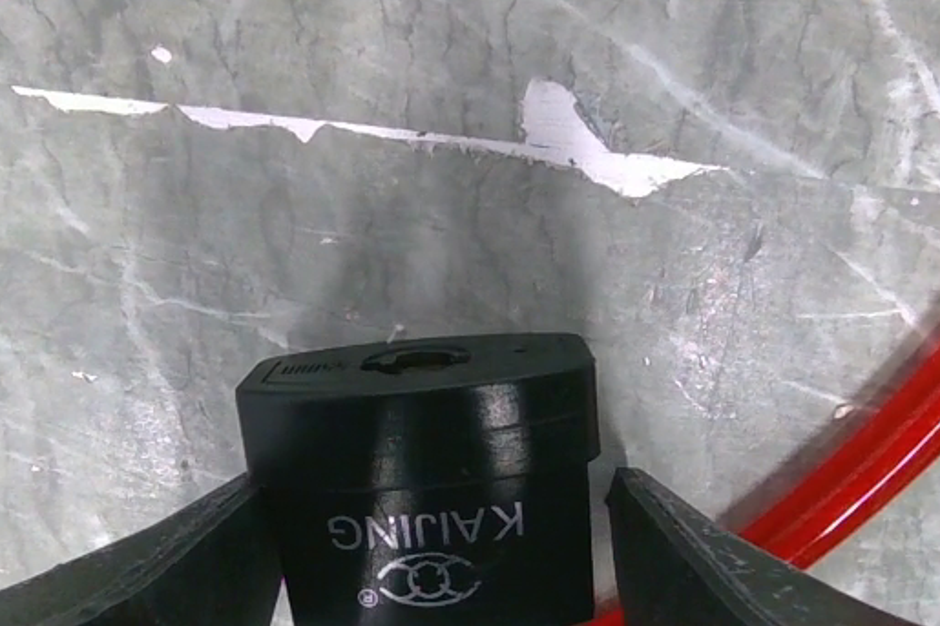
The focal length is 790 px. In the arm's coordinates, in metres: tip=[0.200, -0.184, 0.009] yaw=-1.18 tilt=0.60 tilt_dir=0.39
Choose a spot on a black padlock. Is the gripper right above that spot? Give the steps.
Black padlock: pixel (420, 438)
Where the gripper would land: (447, 482)
Error right in the picture ≈ -0.002 m
Error up in the picture ≈ 0.019 m
Picture right, in the arm's axes = (cos(yaw), sin(yaw)) = (cos(-1.18), sin(-1.18)) = (0.381, -0.925)
Picture up, in the arm's axes = (-sin(yaw), cos(yaw)) = (0.925, 0.381)
Move = error right × picture right + error up × picture up = -0.002 × (0.381, -0.925) + 0.019 × (0.925, 0.381) = (0.017, 0.009) m
New position = tip + move = (0.200, -0.184) + (0.017, 0.009) = (0.217, -0.175) m
Distance to move = √(0.017² + 0.009²) = 0.019 m
Lined up (within 0.02 m)? 0.019 < 0.02, so yes
